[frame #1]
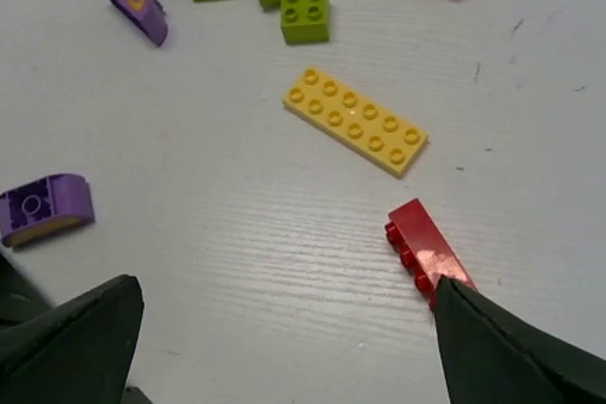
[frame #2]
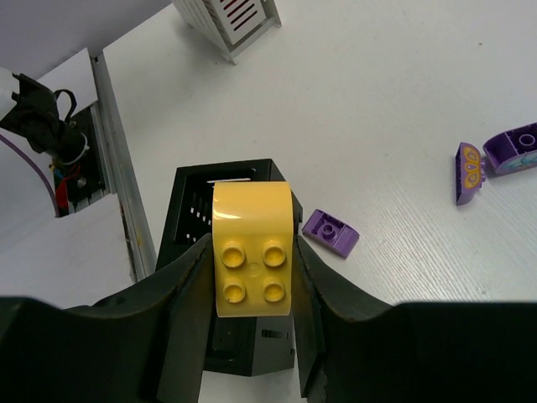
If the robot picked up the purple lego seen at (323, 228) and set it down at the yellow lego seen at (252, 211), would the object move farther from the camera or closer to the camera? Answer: closer
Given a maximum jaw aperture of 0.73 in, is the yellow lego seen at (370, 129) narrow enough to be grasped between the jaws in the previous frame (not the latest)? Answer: no
